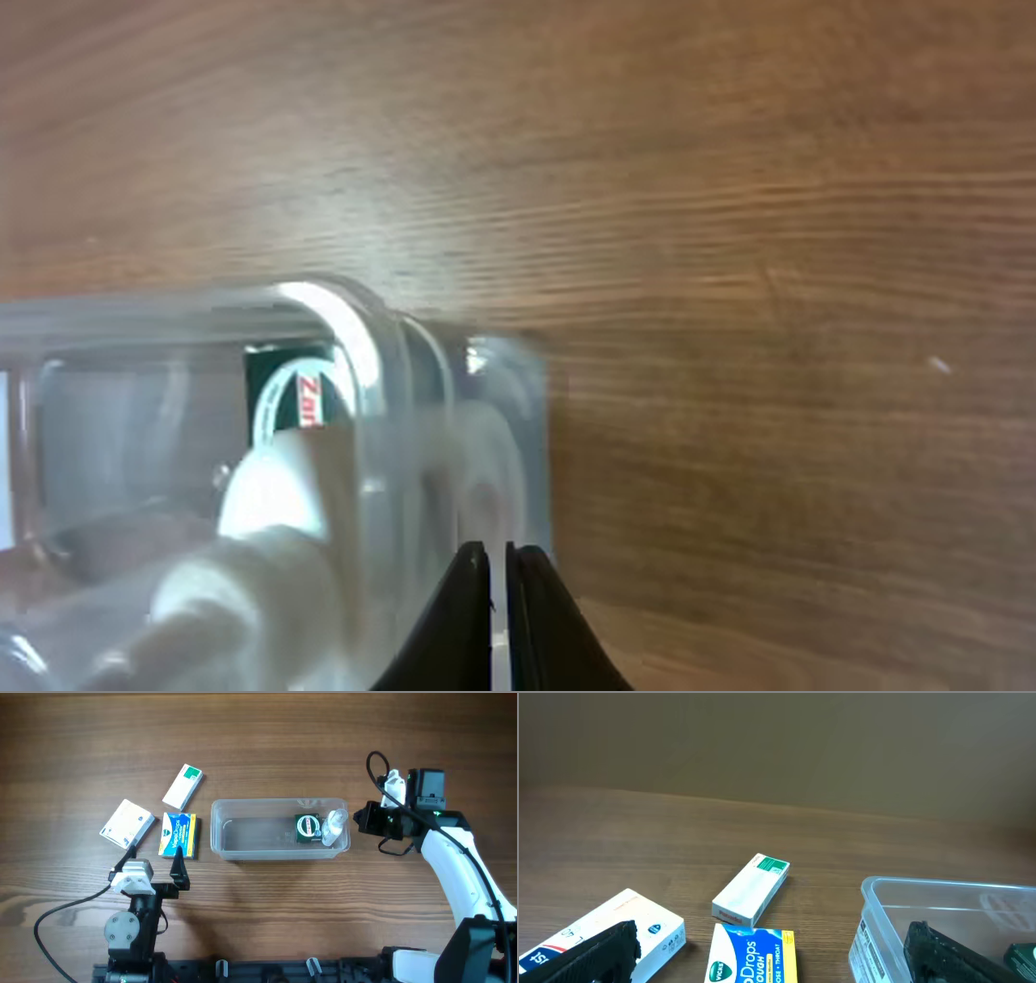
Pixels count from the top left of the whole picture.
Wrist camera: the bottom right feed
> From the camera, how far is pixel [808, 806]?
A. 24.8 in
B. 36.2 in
A
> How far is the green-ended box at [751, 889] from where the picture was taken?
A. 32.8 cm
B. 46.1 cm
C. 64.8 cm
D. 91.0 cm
A
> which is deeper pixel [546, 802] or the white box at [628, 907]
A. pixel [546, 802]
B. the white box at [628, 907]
A
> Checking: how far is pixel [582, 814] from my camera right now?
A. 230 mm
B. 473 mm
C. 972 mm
B
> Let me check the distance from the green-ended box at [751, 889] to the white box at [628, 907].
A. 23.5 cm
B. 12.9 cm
B
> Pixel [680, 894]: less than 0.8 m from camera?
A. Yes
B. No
A
